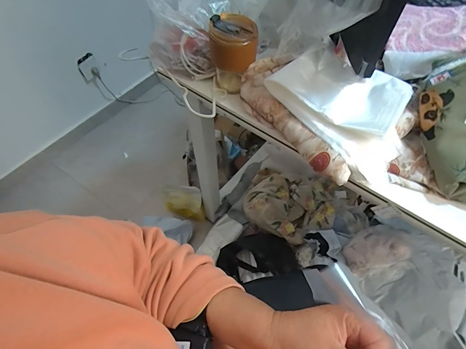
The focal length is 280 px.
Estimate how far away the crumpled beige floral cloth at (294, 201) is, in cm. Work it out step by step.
Opposite edges: (242, 206), (334, 206)
Real size ≈ 36.9 cm
Size in pixels = 334 - 242 = 92 px
Depth = focal length × real size / size in pixels = 280 × 36.9 / 92 = 112.3 cm
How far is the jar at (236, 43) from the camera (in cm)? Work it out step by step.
Opposite edges: (233, 13), (233, 73)
Real size ≈ 11.0 cm
Size in pixels = 73 - 13 = 60 px
Depth = focal length × real size / size in pixels = 280 × 11.0 / 60 = 51.3 cm
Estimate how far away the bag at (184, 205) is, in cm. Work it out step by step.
Opposite edges: (164, 203), (202, 203)
Real size ≈ 15.8 cm
Size in pixels = 202 - 164 = 38 px
Depth = focal length × real size / size in pixels = 280 × 15.8 / 38 = 116.4 cm
